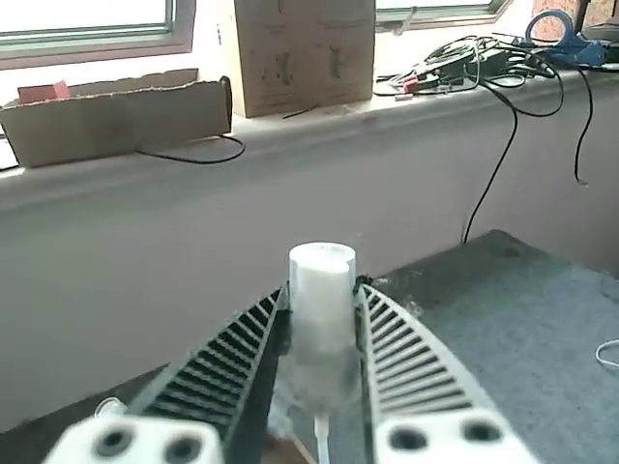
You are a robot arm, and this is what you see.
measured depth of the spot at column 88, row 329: 18 in
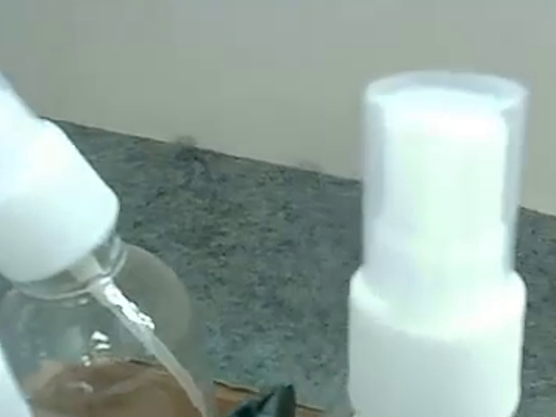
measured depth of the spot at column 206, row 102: 14 in
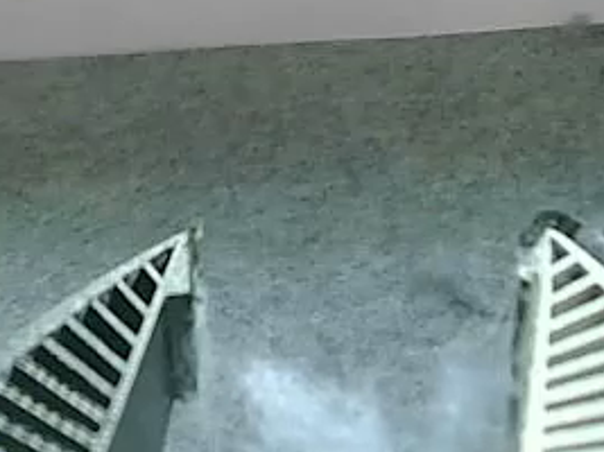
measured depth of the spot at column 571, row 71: 18 in
